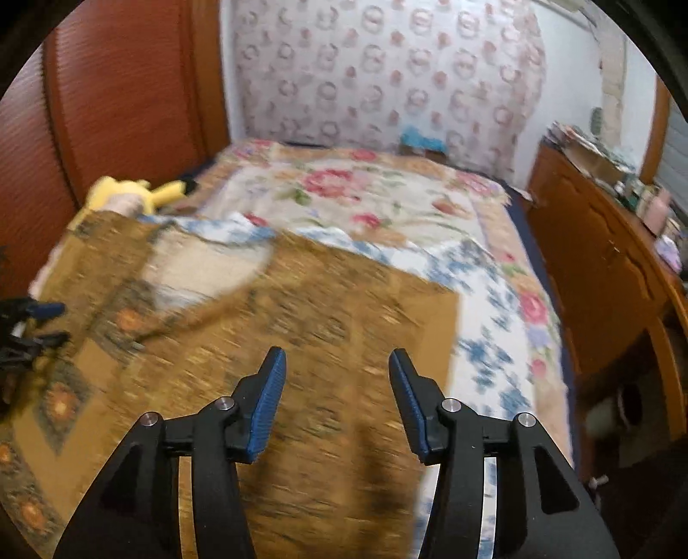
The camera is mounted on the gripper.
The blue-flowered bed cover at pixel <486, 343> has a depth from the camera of 20.1 centimetres.
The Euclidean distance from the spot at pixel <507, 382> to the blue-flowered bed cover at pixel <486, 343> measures 4.0 centimetres.
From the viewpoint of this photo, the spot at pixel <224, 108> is 166.6 centimetres away.
